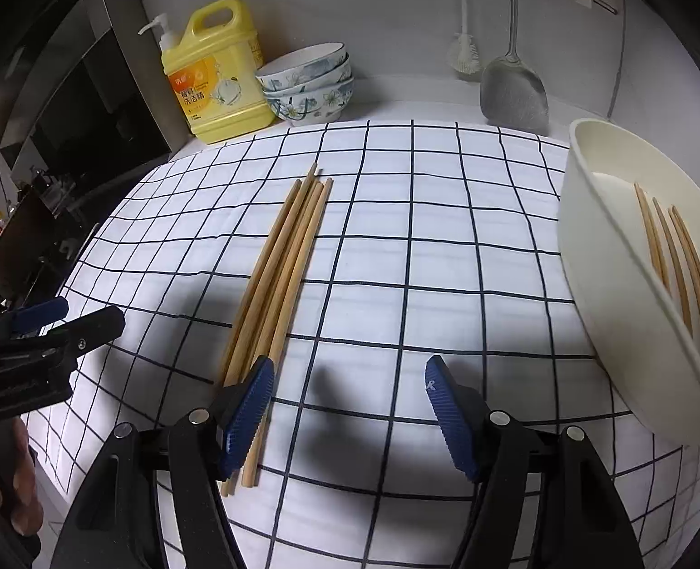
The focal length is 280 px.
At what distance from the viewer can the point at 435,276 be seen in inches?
6.55

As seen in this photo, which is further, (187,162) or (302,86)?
(187,162)

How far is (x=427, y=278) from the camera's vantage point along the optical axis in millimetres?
167

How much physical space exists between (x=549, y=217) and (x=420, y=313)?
0.146m

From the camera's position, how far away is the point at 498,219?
0.186 metres

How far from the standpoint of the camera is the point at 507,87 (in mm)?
227

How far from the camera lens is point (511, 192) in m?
0.202

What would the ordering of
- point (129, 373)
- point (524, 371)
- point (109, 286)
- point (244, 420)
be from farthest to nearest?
1. point (109, 286)
2. point (129, 373)
3. point (524, 371)
4. point (244, 420)

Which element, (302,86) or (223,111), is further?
(223,111)

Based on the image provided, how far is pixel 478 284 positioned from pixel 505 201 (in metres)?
0.091

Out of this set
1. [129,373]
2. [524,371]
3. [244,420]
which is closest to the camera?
[244,420]

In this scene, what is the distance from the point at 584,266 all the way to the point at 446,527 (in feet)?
0.512

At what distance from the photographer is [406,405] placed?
0.417 ft

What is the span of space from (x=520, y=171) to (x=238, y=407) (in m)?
0.283

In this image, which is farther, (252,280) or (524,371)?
(252,280)

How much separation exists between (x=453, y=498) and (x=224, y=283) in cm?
19.5

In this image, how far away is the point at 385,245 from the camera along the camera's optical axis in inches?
7.30

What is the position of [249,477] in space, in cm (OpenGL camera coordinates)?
(-5.2, -9.8, -11.1)

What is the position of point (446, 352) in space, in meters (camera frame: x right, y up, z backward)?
(0.052, -0.036, -0.140)

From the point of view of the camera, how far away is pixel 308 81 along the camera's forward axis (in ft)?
0.808

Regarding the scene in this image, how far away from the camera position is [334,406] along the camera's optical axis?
0.132 m

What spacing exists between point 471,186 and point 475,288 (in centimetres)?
10.3

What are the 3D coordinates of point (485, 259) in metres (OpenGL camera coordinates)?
(0.089, 0.017, -0.168)
